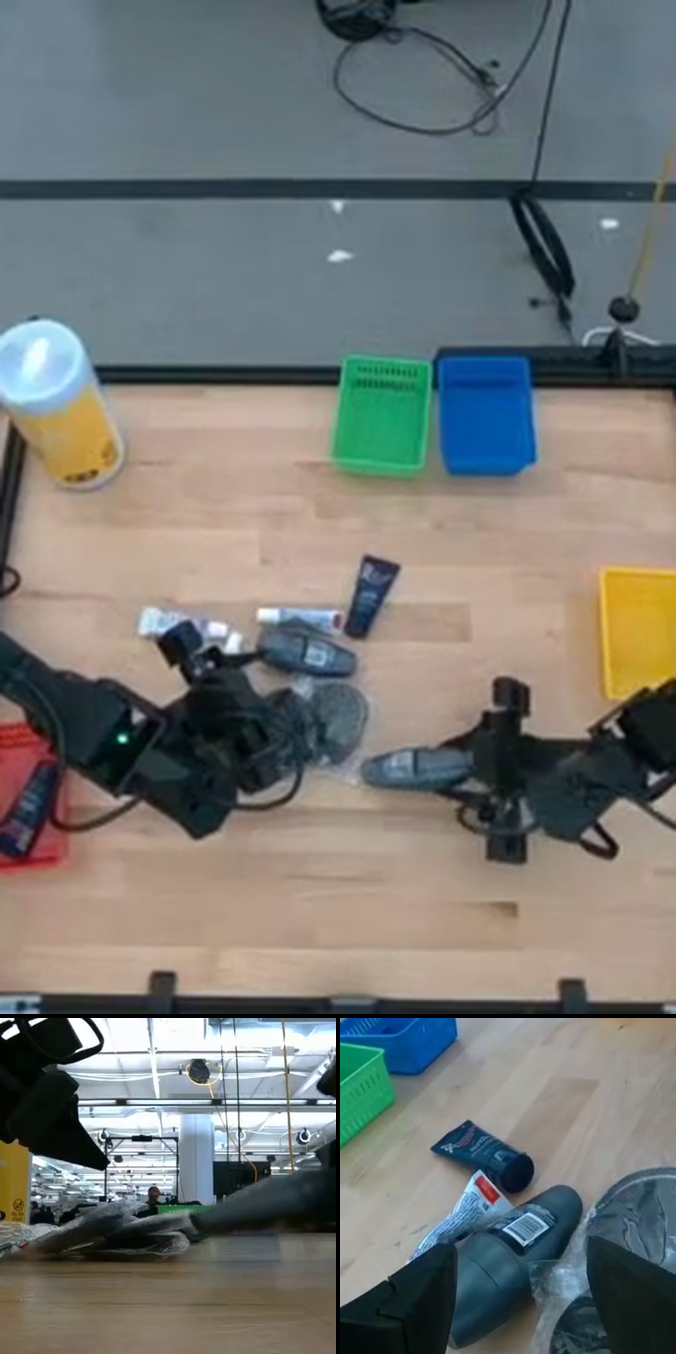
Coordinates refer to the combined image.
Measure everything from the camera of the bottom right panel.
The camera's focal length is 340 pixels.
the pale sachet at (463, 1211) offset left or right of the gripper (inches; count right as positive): -1.0
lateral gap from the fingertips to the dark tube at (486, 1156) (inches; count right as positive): -0.5
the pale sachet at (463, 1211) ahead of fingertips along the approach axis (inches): 3.9
